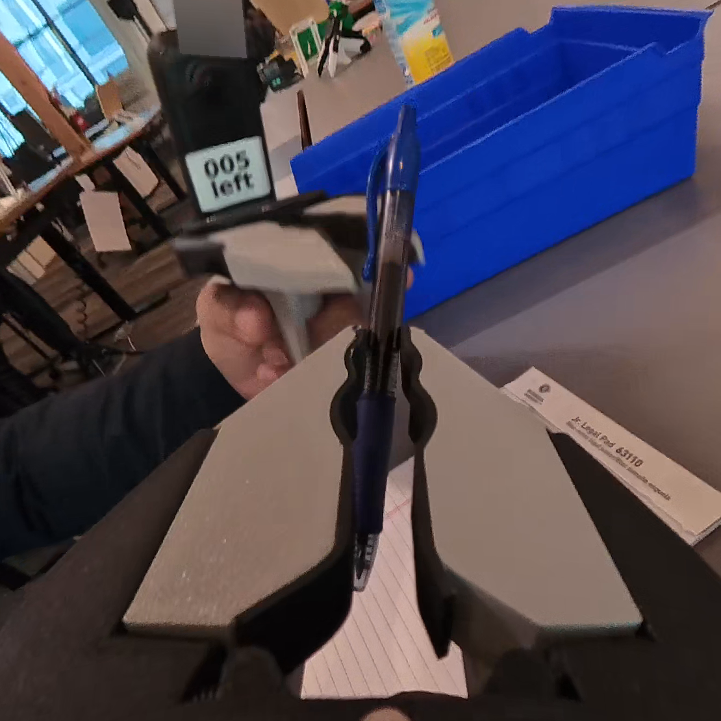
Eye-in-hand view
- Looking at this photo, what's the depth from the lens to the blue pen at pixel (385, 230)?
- It's roughly 6.1 in from the lens.
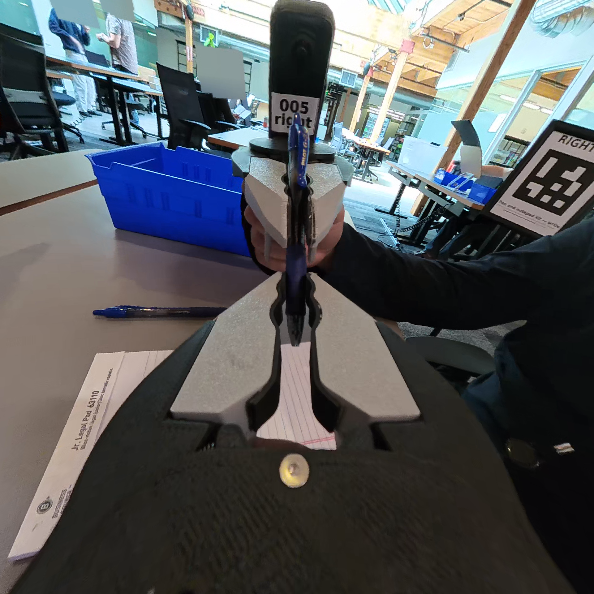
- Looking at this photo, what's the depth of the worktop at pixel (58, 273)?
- It's roughly 11.3 in from the lens.
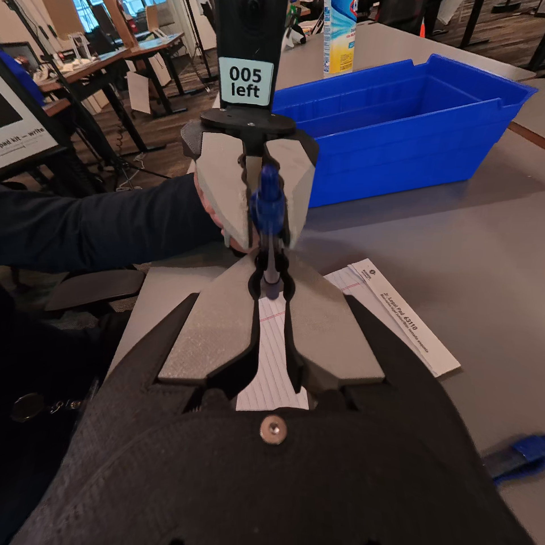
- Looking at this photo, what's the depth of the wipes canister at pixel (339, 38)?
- It's roughly 24.2 in from the lens.
